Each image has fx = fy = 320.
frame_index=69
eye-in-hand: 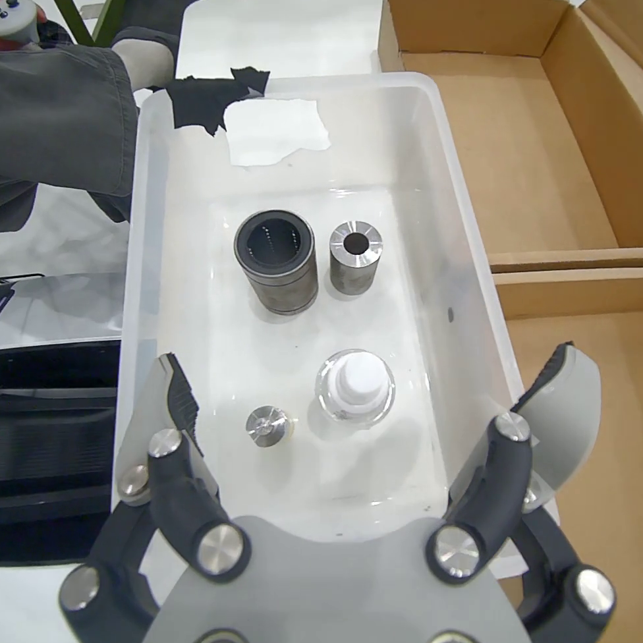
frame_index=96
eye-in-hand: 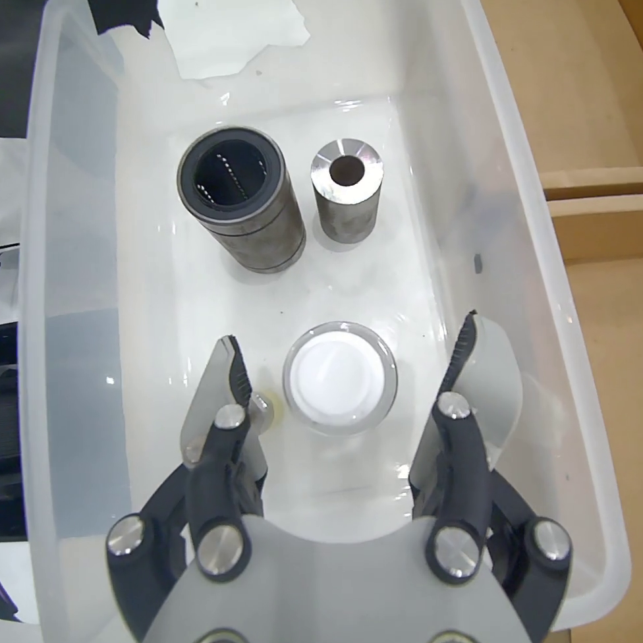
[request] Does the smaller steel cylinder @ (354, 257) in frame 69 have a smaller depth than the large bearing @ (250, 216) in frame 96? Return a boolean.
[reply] false
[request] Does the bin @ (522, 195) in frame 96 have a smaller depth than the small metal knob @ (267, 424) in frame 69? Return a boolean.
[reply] true
